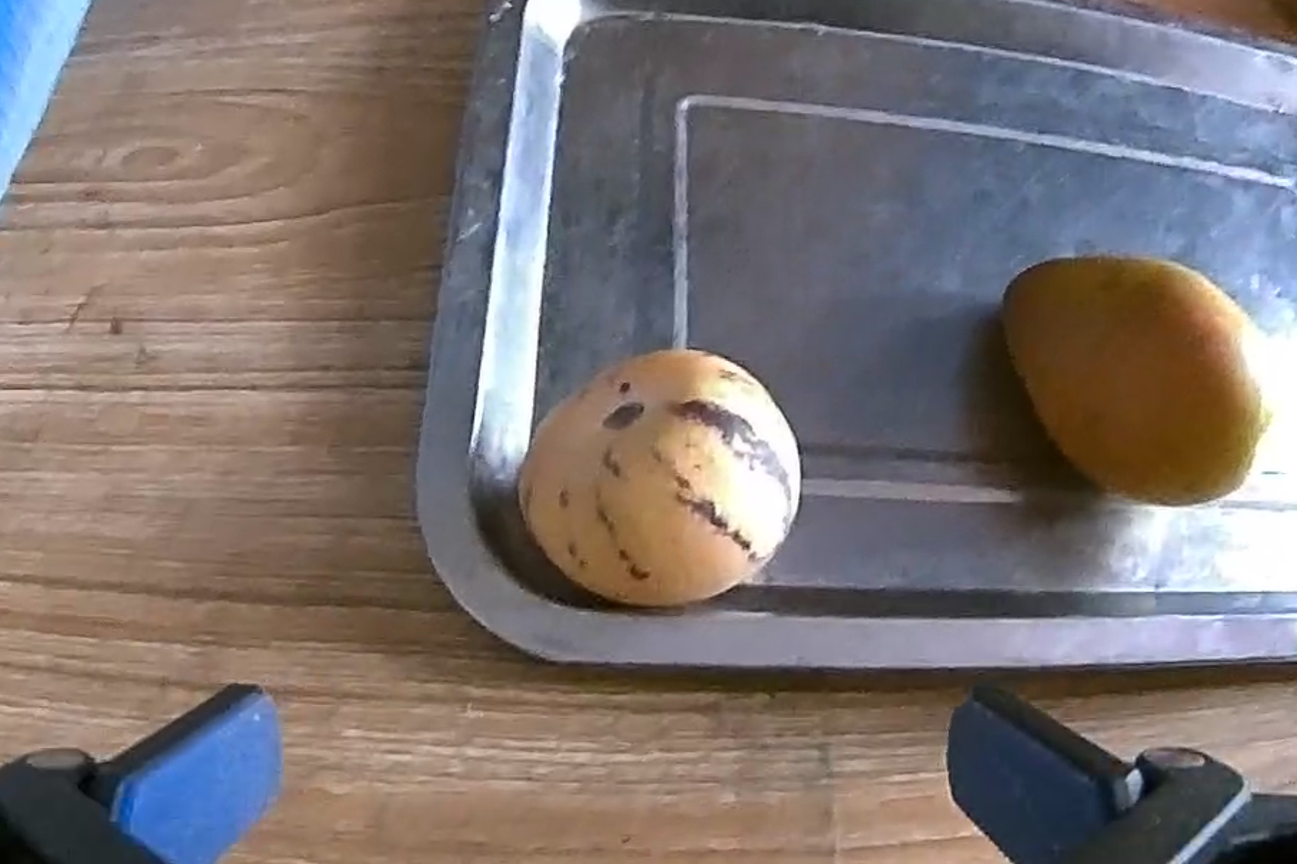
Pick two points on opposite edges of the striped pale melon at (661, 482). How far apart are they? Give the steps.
True size: about 4.1 cm
Edge pixels: (585, 384), (740, 585)
Size in pixels = sqrt((740 - 585)^2 + (585 - 384)^2) = 254 px
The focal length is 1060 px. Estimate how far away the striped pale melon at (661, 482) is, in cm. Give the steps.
Distance from the camera = focal length * true size / size in pixels = 1060 * 4.1 / 254 = 17.1 cm
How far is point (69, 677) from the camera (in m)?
0.19
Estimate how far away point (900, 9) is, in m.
0.27
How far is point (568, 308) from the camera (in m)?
0.23
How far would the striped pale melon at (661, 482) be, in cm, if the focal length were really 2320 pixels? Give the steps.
Distance from the camera = focal length * true size / size in pixels = 2320 * 4.1 / 254 = 37.4 cm
